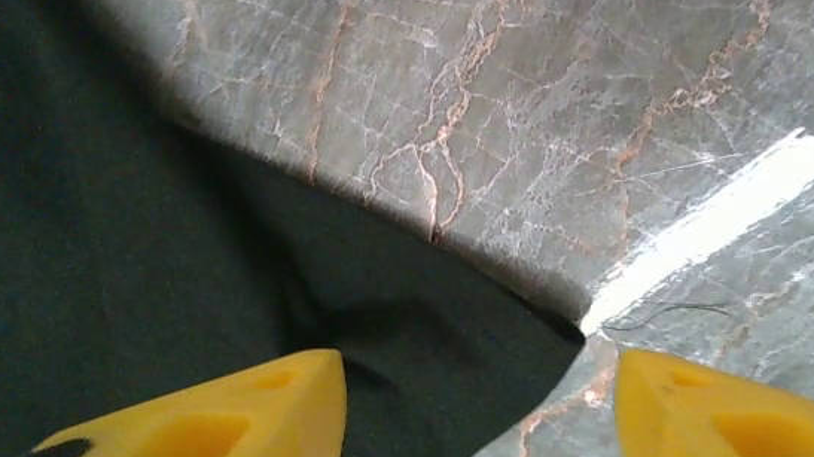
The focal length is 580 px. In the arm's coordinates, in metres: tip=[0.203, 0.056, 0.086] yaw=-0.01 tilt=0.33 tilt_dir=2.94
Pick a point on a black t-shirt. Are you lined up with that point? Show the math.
Black t-shirt: pixel (130, 282)
Going straight down, the gripper lands at: (566, 189)
Error right in the image ≈ -0.148 m
Error up in the image ≈ -0.049 m
Image right, in the arm's axes = (cos(yaw), sin(yaw)) = (cos(-0.01), sin(-0.01)) = (1.000, -0.010)
Image up, in the arm's axes = (-sin(yaw), cos(yaw)) = (0.010, 1.000)
Move = error right * image right + error up * image up = -0.148 * (1.000, -0.010) + (-0.049) * (0.010, 1.000) = (-0.148, -0.048) m
New position = tip + move = (0.203, 0.056) + (-0.148, -0.048) = (0.055, 0.008) m
Length of the move = sqrt((-0.148)^2 + (-0.048)^2) = 0.156 m
Lined up (within 0.02 m)? 0.156 >= 0.02, so no
